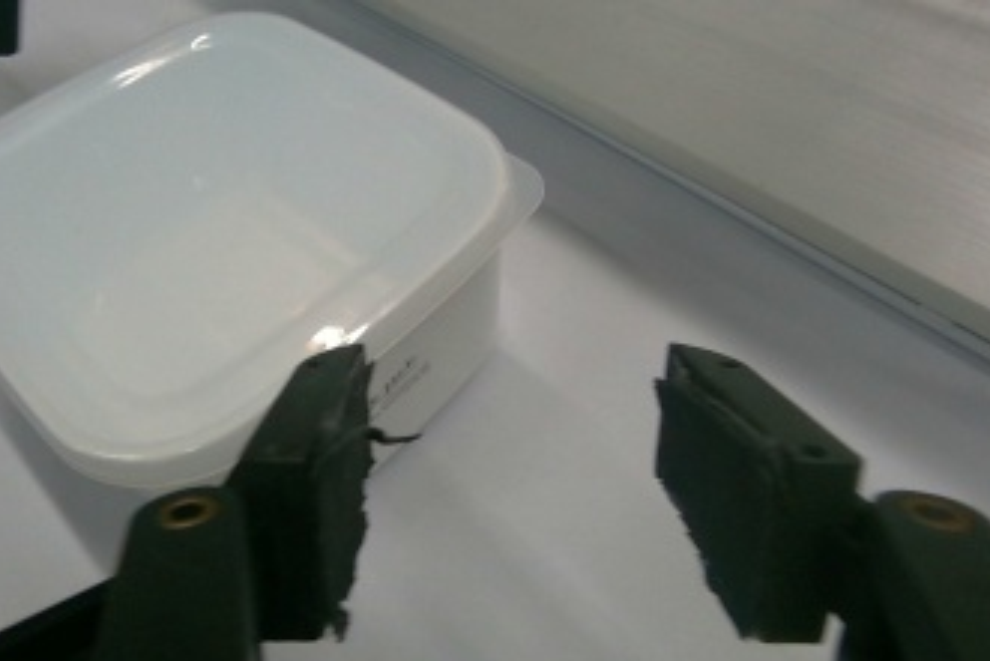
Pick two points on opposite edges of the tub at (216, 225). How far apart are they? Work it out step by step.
Physical size ~ 11.4 cm
Edges: (0, 377), (490, 132)
Size in the image = sqrt((490 - 0)**2 + (377 - 132)**2) = 548 px
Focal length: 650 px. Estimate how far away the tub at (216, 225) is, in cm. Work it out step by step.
Distance = focal length * physical size / size in the image = 650 * 11.4 / 548 = 13.5 cm
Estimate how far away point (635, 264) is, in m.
0.211
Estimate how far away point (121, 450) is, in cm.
11.5
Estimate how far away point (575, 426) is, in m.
0.182
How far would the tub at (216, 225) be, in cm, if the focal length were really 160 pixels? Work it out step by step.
Distance = focal length * physical size / size in the image = 160 * 11.4 / 548 = 3.3 cm
